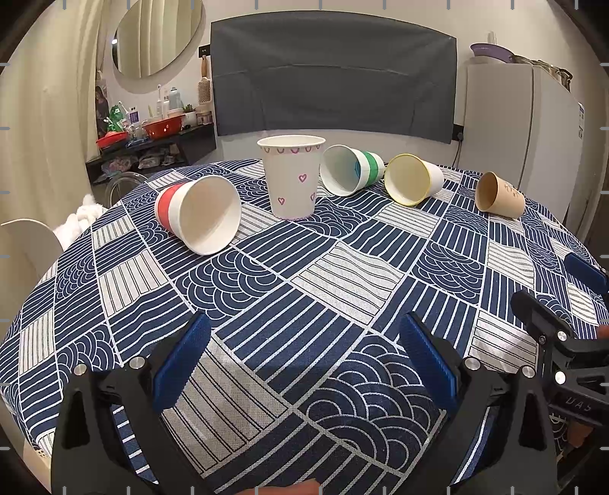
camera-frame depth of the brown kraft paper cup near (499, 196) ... 0.259m
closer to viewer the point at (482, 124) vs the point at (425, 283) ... the point at (425, 283)
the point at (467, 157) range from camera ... 0.896m
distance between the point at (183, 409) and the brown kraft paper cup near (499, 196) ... 0.435m
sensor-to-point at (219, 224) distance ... 0.232m
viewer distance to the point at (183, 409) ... 0.097m
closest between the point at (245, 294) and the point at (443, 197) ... the point at (245, 294)
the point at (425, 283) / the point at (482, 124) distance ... 1.081m
